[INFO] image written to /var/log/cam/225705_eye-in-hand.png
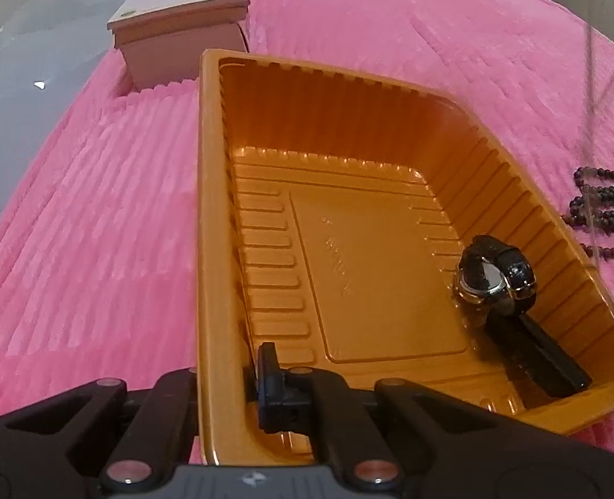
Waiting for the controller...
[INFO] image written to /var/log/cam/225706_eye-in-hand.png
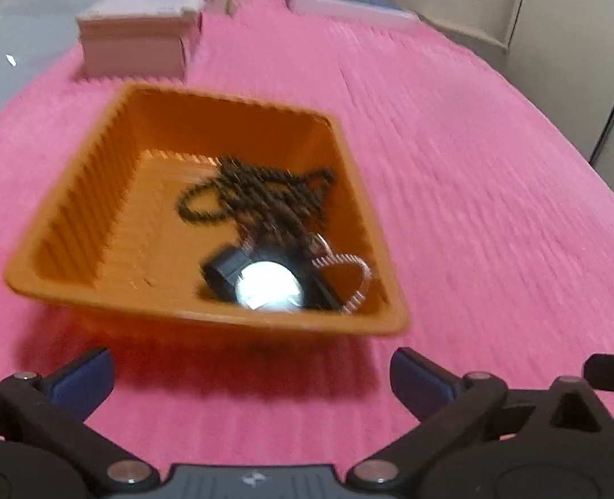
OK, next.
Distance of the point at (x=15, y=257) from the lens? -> The point at (x=15, y=257) lies at roughly 0.183 meters from the camera.
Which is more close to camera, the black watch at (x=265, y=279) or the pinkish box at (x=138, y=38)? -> Looking at the black watch at (x=265, y=279) and the pinkish box at (x=138, y=38), what sits nearer the lens is the black watch.
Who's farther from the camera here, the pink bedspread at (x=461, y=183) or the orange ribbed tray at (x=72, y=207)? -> Out of the pink bedspread at (x=461, y=183) and the orange ribbed tray at (x=72, y=207), the one further from the camera is the pink bedspread.
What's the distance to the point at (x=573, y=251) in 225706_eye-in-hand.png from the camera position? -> Relative to the camera, the point at (x=573, y=251) in 225706_eye-in-hand.png sits at a depth of 0.434 meters.
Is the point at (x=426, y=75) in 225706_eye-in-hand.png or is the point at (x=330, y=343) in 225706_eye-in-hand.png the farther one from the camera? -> Of the point at (x=426, y=75) in 225706_eye-in-hand.png and the point at (x=330, y=343) in 225706_eye-in-hand.png, the one farther from the camera is the point at (x=426, y=75) in 225706_eye-in-hand.png.
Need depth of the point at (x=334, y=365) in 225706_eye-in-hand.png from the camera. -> The camera sees the point at (x=334, y=365) in 225706_eye-in-hand.png at a depth of 0.263 meters.
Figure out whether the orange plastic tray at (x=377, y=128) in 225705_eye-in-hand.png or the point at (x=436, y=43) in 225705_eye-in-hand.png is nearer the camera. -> The nearer to the camera, of the point at (x=436, y=43) in 225705_eye-in-hand.png and the orange plastic tray at (x=377, y=128) in 225705_eye-in-hand.png, is the orange plastic tray at (x=377, y=128) in 225705_eye-in-hand.png.
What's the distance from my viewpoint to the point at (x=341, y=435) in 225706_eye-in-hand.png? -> Measured from the camera, the point at (x=341, y=435) in 225706_eye-in-hand.png is 0.228 meters away.
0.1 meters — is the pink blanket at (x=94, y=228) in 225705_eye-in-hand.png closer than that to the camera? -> no
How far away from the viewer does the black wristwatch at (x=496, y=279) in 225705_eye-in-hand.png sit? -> From where the picture was taken, the black wristwatch at (x=496, y=279) in 225705_eye-in-hand.png is about 0.210 meters away.
